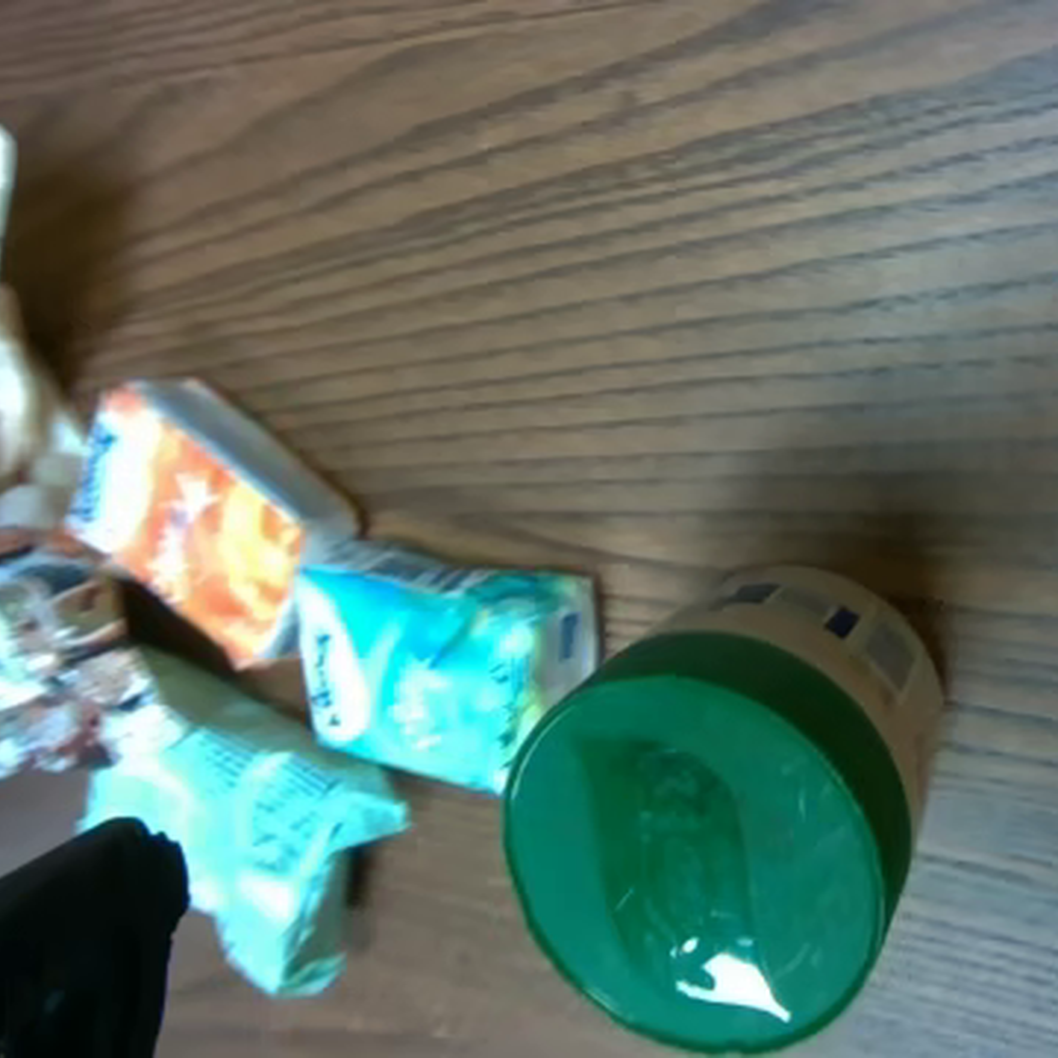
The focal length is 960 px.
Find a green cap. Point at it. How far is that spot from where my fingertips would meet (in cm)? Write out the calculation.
Where the fingertips would meet: at (666, 875), depth: about 9.5 cm
Green cap: at (706, 789), depth: about 14.5 cm
Forward = object depth - fingertip depth = 14.5 - 9.5 = 5.0 cm
Right of the fingertips: about 0.6 cm
Down from the fingertips: about 0.5 cm
Distance = sqrt(forward^2 + right^2 + down^2) = sqrt(5.0^2 + 0.6^2 + 0.5^2) = 5.1 cm
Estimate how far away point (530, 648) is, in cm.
21.9
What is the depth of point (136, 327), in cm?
28.6
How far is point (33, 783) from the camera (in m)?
0.343
